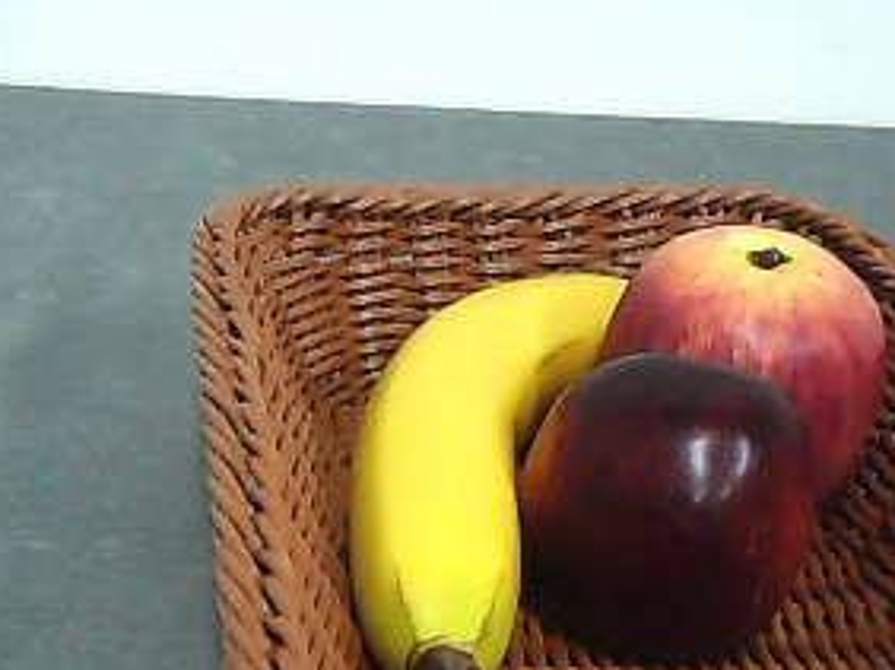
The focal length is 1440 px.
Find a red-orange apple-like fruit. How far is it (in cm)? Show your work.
Position in the image: (750, 315)
Opposite edges: (651, 257), (874, 414)
Size in pixels = √((874 − 651)² + (414 − 257)²) = 273 px
Real size ≈ 6.5 cm
Depth = focal length × real size ÷ size in pixels = 1440 × 6.5 ÷ 273 = 34.3 cm
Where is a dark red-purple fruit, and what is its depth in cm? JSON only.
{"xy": [668, 506], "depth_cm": 29.6}
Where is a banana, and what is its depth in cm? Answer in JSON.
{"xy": [455, 481], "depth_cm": 30.8}
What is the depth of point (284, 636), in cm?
23.2
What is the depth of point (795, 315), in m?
0.333
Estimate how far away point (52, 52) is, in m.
0.683
